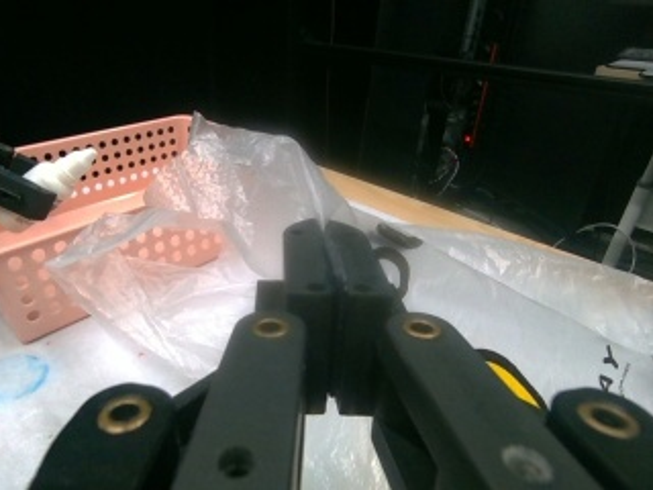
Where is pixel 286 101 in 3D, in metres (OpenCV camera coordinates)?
(-0.141, -0.500, 1.532)

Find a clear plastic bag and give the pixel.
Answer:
(243, 227)

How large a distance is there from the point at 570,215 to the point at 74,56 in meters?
1.718

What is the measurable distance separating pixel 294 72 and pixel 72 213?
1163 millimetres

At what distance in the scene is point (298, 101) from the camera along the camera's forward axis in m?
1.540

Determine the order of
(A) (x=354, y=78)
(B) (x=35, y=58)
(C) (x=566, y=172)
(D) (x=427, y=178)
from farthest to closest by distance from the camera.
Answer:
(D) (x=427, y=178), (C) (x=566, y=172), (A) (x=354, y=78), (B) (x=35, y=58)

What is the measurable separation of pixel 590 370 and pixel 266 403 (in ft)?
1.000

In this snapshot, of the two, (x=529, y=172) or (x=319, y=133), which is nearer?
(x=319, y=133)

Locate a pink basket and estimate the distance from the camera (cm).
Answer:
(119,172), 50.9 cm

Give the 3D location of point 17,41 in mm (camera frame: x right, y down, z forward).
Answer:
(-682, -449, 911)

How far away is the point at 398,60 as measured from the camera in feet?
4.080

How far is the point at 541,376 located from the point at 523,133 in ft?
5.903

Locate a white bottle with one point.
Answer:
(49, 172)

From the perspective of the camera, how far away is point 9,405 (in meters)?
0.259

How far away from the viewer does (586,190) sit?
66.06 inches

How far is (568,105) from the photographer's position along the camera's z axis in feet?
5.573

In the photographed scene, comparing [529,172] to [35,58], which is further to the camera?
[529,172]

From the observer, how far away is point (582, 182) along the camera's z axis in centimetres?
168.2

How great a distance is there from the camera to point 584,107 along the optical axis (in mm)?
1649

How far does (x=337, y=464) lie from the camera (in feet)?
0.787
